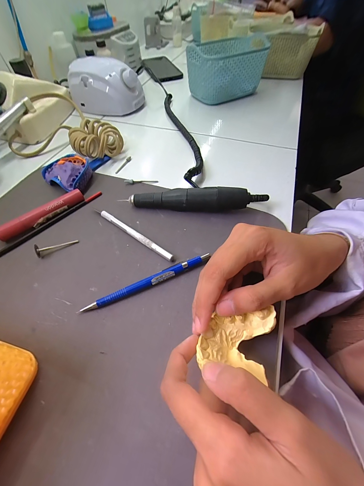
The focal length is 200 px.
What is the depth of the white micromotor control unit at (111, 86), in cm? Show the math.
Opposite edges: (68, 86), (142, 86)
Physical span across the line of sight: about 15.8 cm
Apparent span = 142 - 68 = 74 px
Distance = focal length * physical span / apparent span = 200 * 15.8 / 74 = 42.7 cm
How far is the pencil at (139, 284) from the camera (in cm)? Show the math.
Opposite edges: (79, 312), (210, 255)
Physical span across the line of sight: about 14.6 cm
Apparent span = sqrt((210 - 79)^2 + (312 - 255)^2) = 143 px
Distance = focal length * physical span / apparent span = 200 * 14.6 / 143 = 20.4 cm
